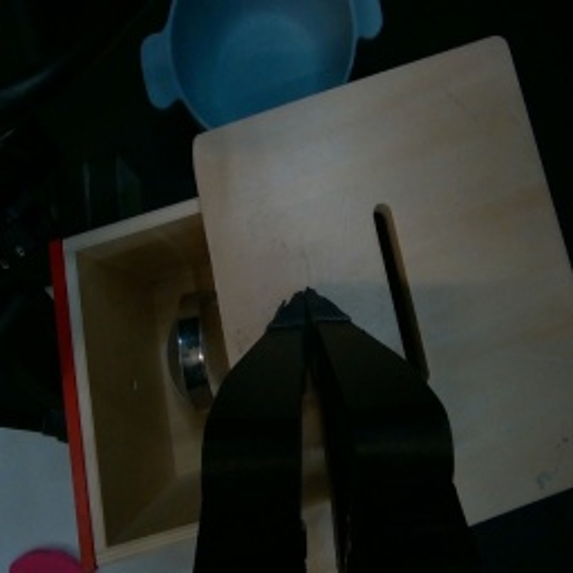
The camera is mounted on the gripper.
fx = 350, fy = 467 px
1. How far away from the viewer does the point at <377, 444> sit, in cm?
It's about 7.1 centimeters away.
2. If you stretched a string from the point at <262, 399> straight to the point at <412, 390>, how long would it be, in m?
~0.034 meters
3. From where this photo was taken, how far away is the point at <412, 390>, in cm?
It's roughly 8.0 centimeters from the lens.
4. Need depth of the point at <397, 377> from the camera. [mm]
Maybe 86 millimeters.
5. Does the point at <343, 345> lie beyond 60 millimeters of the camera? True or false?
True
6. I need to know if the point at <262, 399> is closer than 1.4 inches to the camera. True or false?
False
